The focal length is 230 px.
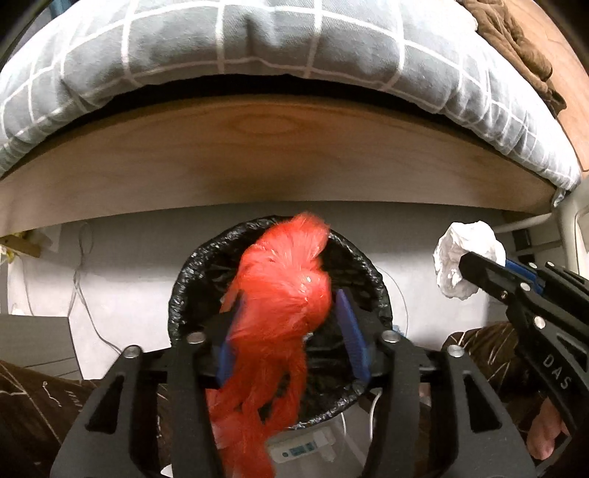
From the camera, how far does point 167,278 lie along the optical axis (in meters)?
0.470

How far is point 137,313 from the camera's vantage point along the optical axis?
438 millimetres

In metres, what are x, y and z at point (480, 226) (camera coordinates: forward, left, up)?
(0.114, -0.127, 0.010)

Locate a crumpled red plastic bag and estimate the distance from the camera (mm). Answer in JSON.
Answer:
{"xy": [284, 294], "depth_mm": 101}

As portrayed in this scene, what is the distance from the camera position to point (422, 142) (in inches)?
7.09

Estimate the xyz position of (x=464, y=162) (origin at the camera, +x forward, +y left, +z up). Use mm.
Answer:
(209, -214, 98)

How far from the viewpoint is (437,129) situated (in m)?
0.159

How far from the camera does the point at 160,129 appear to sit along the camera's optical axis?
0.134 m

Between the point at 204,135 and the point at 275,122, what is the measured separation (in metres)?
0.057

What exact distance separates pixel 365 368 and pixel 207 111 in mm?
171

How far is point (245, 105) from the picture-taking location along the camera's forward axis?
13.3 centimetres

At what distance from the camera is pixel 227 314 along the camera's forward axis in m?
0.092

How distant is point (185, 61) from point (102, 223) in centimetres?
62.4

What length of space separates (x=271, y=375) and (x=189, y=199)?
0.229 m

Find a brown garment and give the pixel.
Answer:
(515, 44)

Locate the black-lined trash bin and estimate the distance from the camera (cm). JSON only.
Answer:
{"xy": [184, 294], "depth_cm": 24.6}

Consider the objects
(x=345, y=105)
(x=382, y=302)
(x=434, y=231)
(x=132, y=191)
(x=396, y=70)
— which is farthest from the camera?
(x=434, y=231)

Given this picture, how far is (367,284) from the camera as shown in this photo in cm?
28.8

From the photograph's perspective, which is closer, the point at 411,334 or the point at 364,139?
the point at 364,139

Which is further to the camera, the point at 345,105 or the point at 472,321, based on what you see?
the point at 472,321

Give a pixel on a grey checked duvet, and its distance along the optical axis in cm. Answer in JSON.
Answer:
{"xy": [258, 48], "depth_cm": 7.8}
